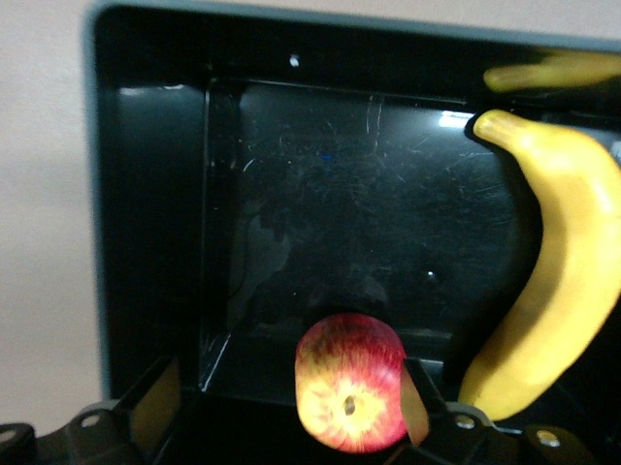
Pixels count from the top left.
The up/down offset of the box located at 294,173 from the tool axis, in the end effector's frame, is 3.7 inches up.
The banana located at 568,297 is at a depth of 7.9 inches.
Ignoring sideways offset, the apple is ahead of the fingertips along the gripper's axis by 1.3 inches.
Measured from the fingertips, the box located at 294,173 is 4.8 inches away.
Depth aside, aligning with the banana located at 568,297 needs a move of 5.8 inches right and 1.0 inches up.
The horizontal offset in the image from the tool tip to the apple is 1.2 inches right.
